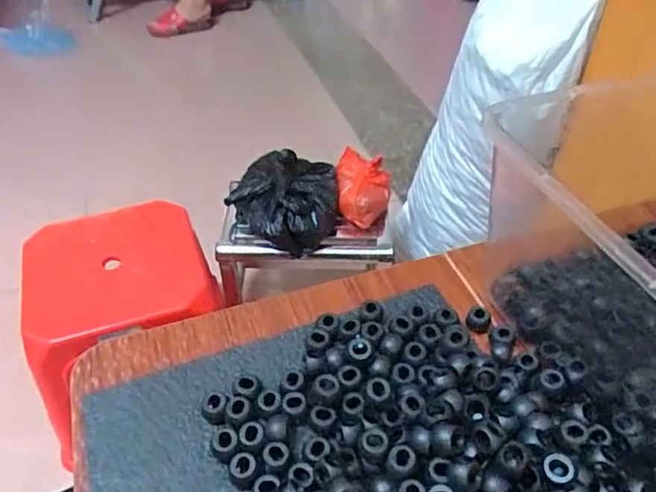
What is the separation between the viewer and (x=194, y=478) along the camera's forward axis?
12.31 inches

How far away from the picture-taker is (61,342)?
715 millimetres

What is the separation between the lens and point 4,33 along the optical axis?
1.978 meters

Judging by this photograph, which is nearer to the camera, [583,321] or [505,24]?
[583,321]

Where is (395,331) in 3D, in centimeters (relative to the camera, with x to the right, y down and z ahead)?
(4.4, 5.6, 36.9)

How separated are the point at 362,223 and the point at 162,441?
667 mm

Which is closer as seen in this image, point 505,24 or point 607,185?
point 607,185

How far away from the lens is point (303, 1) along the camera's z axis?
8.414 ft

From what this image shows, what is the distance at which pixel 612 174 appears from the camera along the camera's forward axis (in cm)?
70.9

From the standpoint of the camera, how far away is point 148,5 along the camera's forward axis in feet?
8.676

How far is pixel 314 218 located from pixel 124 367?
1.884ft

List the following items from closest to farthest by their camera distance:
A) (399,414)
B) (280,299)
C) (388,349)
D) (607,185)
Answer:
1. (399,414)
2. (388,349)
3. (280,299)
4. (607,185)

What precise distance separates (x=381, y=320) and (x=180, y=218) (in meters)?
0.604

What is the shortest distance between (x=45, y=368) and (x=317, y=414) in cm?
52.3

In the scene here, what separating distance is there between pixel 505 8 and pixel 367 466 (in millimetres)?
725

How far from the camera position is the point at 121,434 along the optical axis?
0.331 metres

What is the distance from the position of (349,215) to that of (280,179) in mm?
132

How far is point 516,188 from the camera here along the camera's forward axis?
1.248ft

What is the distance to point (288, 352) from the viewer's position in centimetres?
36.9

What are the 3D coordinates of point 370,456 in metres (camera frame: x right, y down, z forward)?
(0.023, 0.113, 0.302)

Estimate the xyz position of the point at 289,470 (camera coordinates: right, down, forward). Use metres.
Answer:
(-0.021, 0.121, 0.303)

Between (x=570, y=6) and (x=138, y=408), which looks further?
(x=570, y=6)

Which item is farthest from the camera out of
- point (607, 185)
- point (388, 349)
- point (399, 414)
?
point (607, 185)
